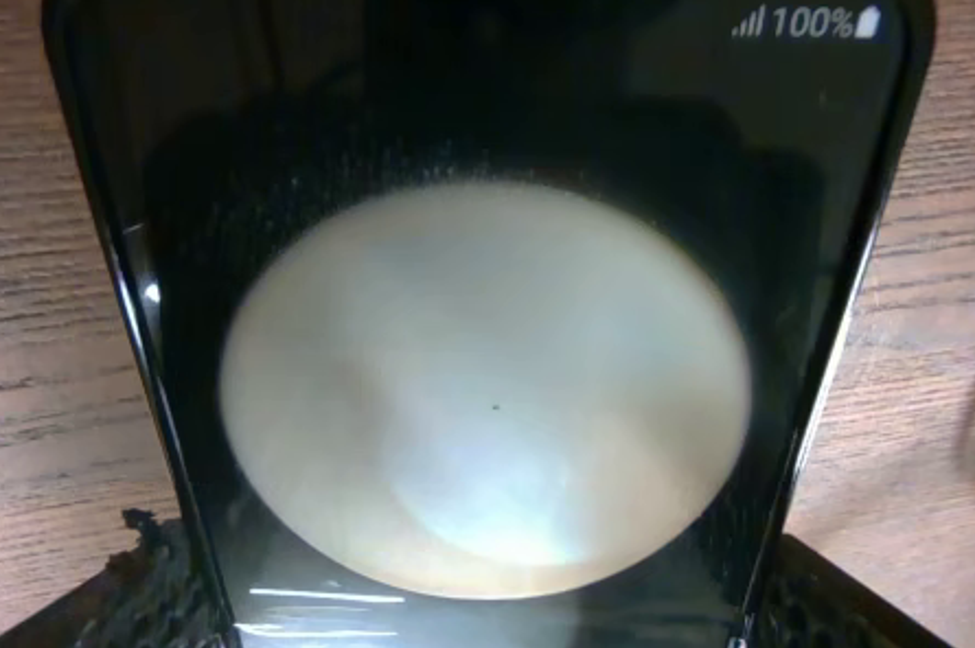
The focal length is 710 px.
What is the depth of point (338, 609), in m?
0.091
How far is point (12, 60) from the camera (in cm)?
9.9
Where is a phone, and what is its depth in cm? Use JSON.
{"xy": [323, 75], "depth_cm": 6.0}
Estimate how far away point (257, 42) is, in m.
0.058
